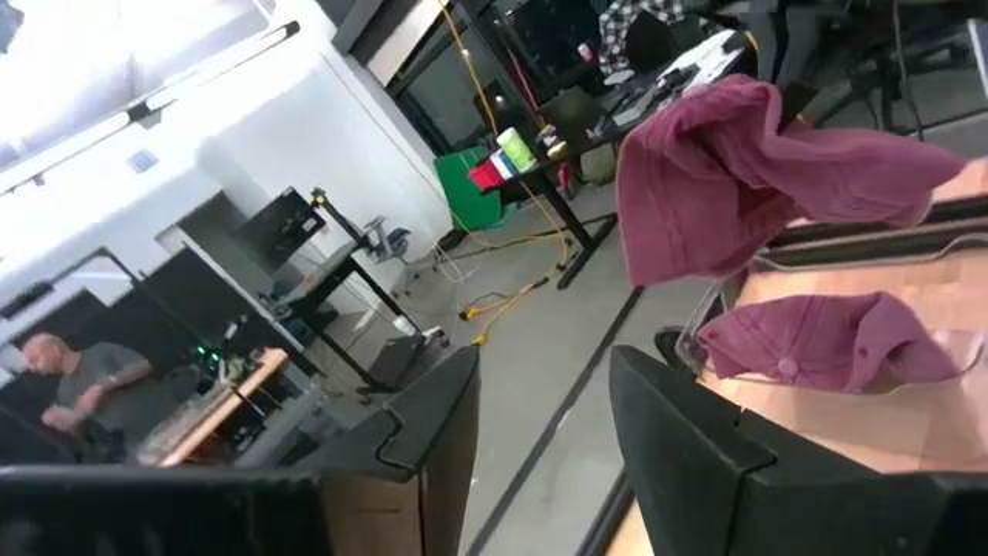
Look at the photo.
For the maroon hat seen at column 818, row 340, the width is 3.1 inches.
